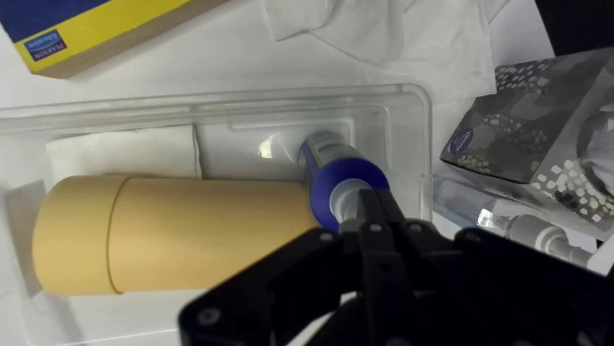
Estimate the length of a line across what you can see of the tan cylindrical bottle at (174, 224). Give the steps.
True size ≈ 8.8 cm
Opposite edges: (173, 178), (176, 290)
Size in the image = √((176 - 173)² + (290 - 178)²) = 112 px
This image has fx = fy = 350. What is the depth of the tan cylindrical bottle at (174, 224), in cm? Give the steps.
Distance from the camera = focal length · true size / size in the image = 350 · 8.8 / 112 = 27.5 cm
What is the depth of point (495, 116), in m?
0.322
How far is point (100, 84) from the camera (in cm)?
31.4
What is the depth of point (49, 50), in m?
0.264
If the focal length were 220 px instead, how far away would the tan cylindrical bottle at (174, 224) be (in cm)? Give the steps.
Distance from the camera = focal length · true size / size in the image = 220 · 8.8 / 112 = 17.3 cm
